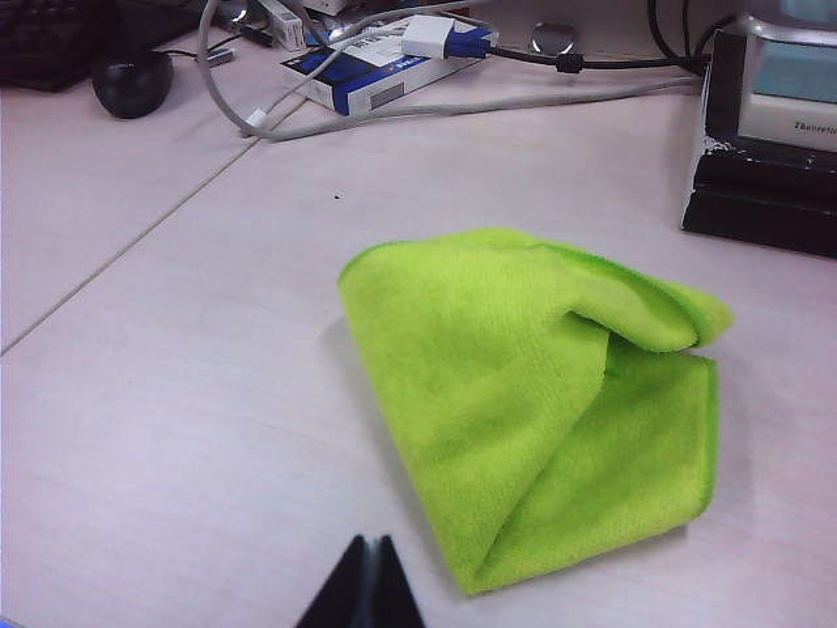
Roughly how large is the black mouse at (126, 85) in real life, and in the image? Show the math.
Actual size ≈ 6.3 cm
Endpoints: (95, 90), (171, 80)
Size in pixels = sqrt((171 - 95)^2 + (90 - 80)^2) = 77 px
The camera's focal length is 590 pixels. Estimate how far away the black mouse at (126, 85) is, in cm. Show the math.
Depth = focal length * actual size / size in pixels = 590 * 6.3 / 77 = 48.3 cm
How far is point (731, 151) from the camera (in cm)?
34.7
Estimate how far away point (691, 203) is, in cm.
36.0
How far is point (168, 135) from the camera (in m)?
0.487
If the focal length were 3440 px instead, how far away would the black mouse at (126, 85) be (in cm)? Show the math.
Depth = focal length * actual size / size in pixels = 3440 * 6.3 / 77 = 281.5 cm
